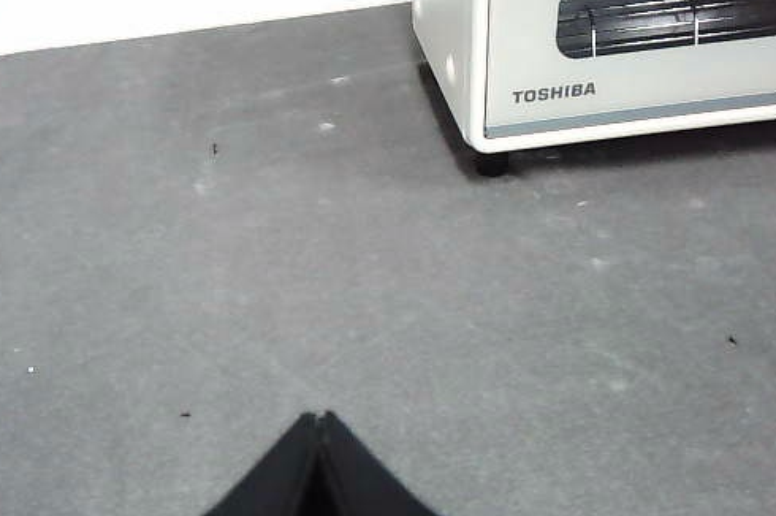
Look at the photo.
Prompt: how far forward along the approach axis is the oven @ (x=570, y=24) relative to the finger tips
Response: About 25.7 cm.

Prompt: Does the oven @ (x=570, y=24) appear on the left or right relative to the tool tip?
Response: Right.

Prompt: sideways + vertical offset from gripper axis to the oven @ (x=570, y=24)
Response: Right: 11.8 cm, up: 6.9 cm.

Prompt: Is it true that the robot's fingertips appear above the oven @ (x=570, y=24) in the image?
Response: No.

